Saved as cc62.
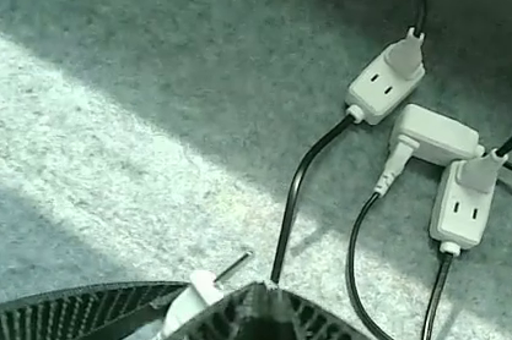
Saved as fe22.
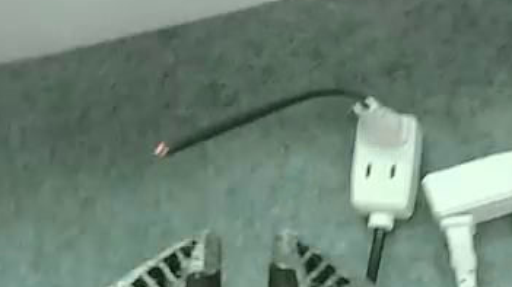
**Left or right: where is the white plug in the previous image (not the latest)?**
Right

